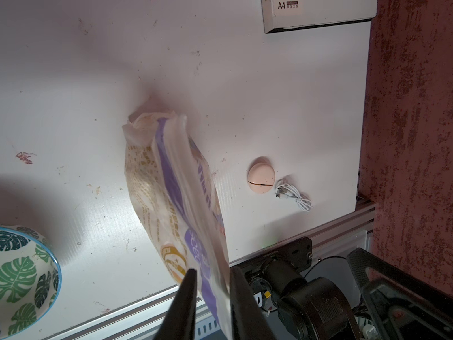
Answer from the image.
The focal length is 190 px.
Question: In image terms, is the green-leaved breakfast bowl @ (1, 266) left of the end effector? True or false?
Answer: true

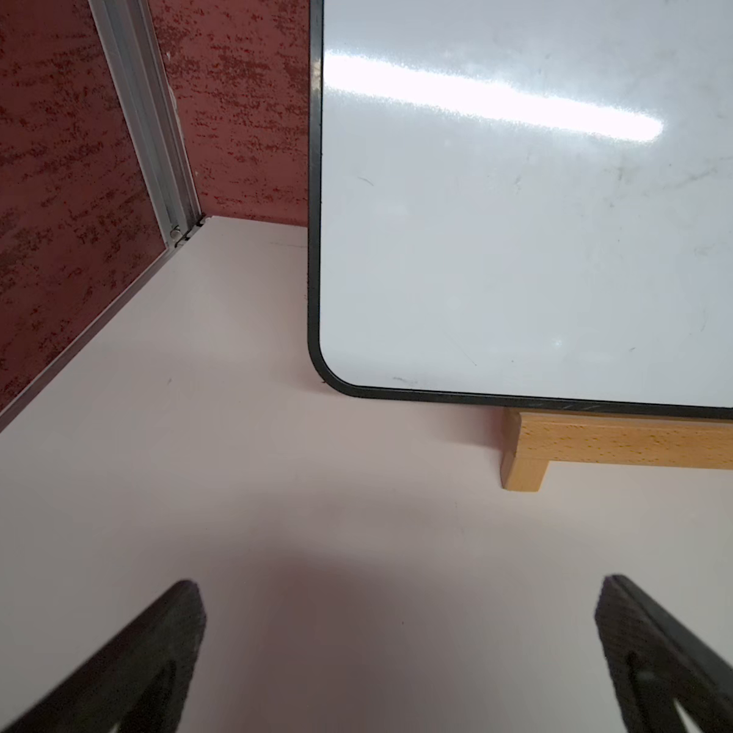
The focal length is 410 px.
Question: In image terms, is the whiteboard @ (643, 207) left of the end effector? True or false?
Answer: false

